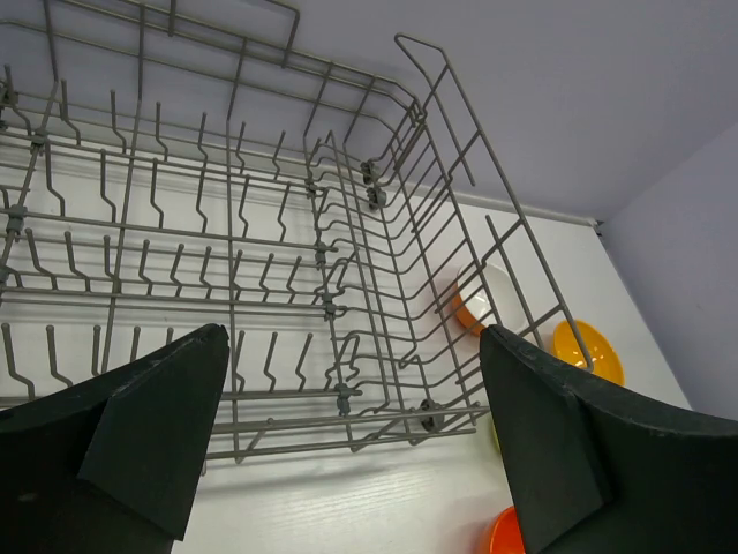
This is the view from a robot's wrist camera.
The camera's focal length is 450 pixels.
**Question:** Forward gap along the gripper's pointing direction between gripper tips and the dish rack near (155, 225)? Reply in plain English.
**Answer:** The remaining forward travel before the fingers are even with the dish rack near (155, 225) is 27.8 centimeters.

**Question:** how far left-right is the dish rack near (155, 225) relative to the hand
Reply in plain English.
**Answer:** The lateral move that lines the hand up with the dish rack near (155, 225) is 23.1 centimeters to the left.

